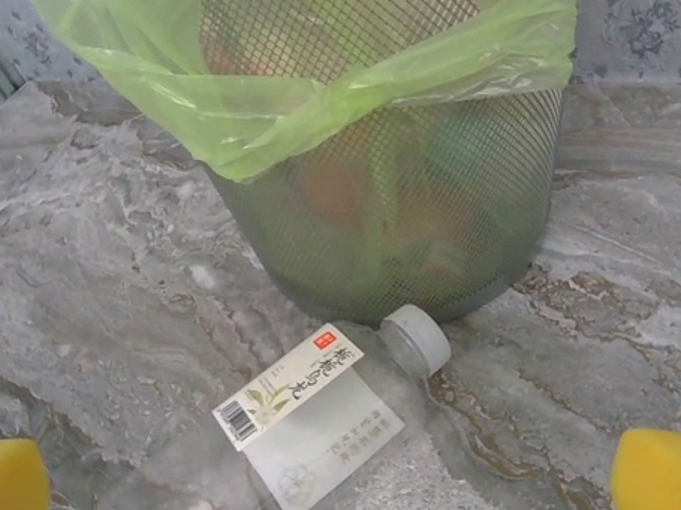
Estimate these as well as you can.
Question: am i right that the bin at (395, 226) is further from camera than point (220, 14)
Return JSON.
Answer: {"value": true}

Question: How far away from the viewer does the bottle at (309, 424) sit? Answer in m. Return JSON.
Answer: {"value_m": 0.337}

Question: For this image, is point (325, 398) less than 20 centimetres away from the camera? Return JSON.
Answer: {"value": false}

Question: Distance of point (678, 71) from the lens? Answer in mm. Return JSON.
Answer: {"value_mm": 481}

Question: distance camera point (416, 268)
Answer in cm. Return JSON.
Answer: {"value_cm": 32.5}

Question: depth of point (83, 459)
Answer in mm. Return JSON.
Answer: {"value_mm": 361}

